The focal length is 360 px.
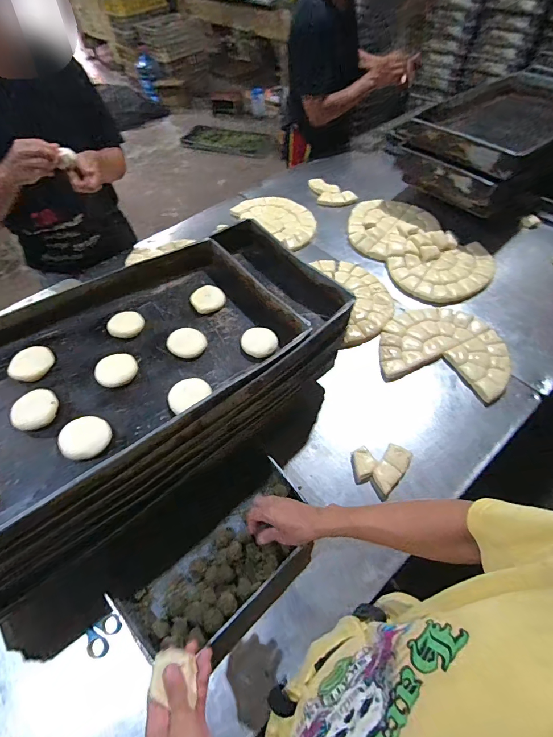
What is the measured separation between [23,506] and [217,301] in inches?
18.63

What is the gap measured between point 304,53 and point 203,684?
1778 millimetres

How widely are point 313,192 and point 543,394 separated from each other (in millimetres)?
973

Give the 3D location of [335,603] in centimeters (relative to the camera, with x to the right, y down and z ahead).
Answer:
(10.5, 41.6, 63.0)

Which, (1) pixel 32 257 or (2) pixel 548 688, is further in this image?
(1) pixel 32 257

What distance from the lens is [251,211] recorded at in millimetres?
1228

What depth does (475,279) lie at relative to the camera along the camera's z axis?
100.2cm

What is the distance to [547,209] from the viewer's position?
1.149 metres

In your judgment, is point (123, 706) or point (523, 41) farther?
point (523, 41)

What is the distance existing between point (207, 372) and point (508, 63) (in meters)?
2.621

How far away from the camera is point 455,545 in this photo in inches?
17.16

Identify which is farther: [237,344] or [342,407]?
[342,407]

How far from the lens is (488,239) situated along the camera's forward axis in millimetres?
1088

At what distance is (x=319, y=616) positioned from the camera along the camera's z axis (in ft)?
2.035

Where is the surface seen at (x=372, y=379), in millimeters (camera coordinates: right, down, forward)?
(238, 26, 877)

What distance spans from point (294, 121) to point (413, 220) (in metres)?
0.738

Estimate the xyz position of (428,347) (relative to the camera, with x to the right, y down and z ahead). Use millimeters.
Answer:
(385, -54, 904)

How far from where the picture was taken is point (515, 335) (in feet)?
3.006

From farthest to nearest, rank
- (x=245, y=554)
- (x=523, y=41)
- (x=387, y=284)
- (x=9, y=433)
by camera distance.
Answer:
(x=523, y=41)
(x=387, y=284)
(x=245, y=554)
(x=9, y=433)

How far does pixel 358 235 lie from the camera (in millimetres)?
1126

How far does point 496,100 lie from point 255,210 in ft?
2.967

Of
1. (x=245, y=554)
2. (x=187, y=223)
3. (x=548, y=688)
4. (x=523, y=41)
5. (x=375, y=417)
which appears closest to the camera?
(x=548, y=688)

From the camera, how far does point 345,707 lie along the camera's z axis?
0.311 m
